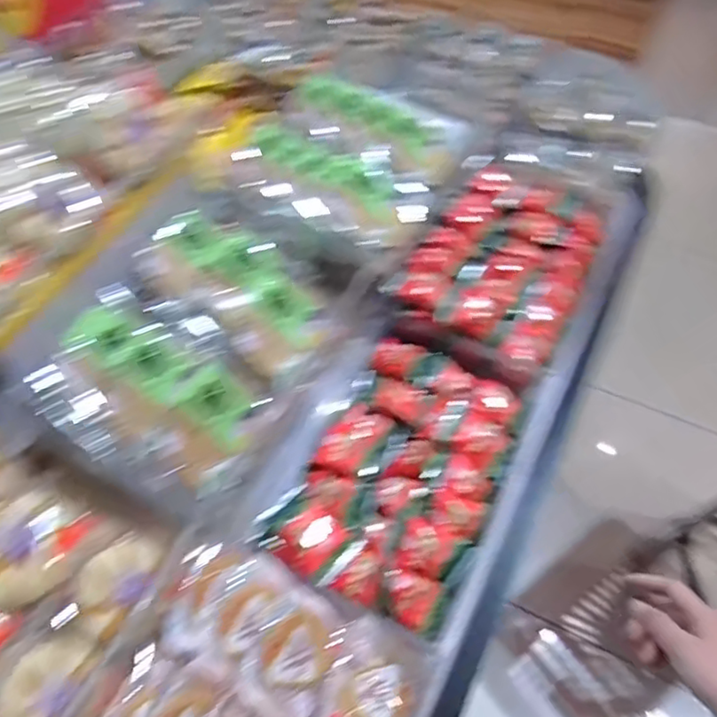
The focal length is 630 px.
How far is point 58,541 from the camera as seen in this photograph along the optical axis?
457mm

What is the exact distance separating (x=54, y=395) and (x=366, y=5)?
913mm

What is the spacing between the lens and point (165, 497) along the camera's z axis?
523 millimetres

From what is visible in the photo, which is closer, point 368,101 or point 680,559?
point 368,101

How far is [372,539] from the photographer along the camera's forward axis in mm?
608

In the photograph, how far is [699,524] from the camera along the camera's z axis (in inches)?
58.34

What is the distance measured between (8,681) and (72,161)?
1.334ft

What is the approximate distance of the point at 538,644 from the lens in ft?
4.34

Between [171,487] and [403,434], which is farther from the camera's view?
[403,434]

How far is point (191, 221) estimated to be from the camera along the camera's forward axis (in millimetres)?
648

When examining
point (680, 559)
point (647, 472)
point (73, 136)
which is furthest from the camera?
point (647, 472)

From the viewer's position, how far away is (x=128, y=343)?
0.55m

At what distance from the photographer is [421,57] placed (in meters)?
0.99

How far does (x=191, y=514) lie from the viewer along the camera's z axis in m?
0.53

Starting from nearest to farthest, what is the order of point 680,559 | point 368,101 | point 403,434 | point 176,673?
point 176,673 → point 403,434 → point 368,101 → point 680,559

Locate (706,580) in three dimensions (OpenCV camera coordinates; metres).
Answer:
(0.809, 0.516, 1.466)

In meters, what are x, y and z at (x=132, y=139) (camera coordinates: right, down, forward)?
(-0.203, -0.196, 0.567)

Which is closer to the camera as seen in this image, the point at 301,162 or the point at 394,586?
the point at 394,586

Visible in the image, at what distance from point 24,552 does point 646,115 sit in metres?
0.95

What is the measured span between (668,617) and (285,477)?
374 millimetres

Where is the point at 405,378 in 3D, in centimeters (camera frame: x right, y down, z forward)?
(5.2, 2.2, 69.6)

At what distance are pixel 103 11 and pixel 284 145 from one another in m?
0.46

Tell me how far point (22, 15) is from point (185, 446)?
690mm
